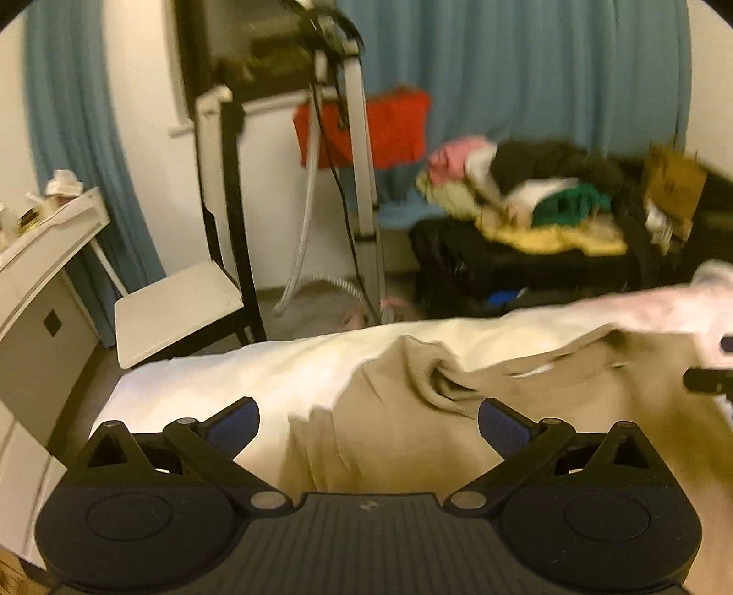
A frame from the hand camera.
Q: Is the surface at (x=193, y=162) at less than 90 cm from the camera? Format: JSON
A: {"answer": false}
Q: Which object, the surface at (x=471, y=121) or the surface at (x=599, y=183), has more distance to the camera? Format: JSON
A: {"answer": "surface at (x=471, y=121)"}
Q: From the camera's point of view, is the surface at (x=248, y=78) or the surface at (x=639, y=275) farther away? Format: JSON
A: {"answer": "surface at (x=248, y=78)"}
